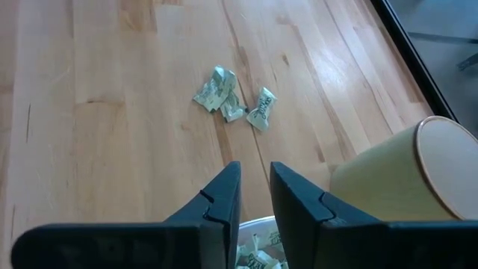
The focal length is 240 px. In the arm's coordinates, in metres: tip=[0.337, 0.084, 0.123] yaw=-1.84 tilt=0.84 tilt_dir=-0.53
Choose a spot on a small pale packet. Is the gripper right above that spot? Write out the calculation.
Small pale packet: pixel (258, 116)
Going straight down, the gripper lands at: (208, 213)
Offset right in the picture ≈ 0.050 m
Offset up in the picture ≈ 0.107 m
Picture right, in the arm's axes = (cos(yaw), sin(yaw)) = (cos(-1.84), sin(-1.84)) = (-0.266, -0.964)
Picture up, in the arm's axes = (-sin(yaw), cos(yaw)) = (0.964, -0.266)
Move = offset right × picture right + offset up × picture up = 0.050 × (-0.266, -0.964) + 0.107 × (0.964, -0.266) = (0.090, -0.077) m
Target = tip + move = (0.337, 0.084) + (0.090, -0.077) = (0.427, 0.007) m
Distance to move = √(0.090² + (-0.077)²) = 0.118 m
Lined up (within 0.02 m)? 0.118 ≥ 0.02, so no
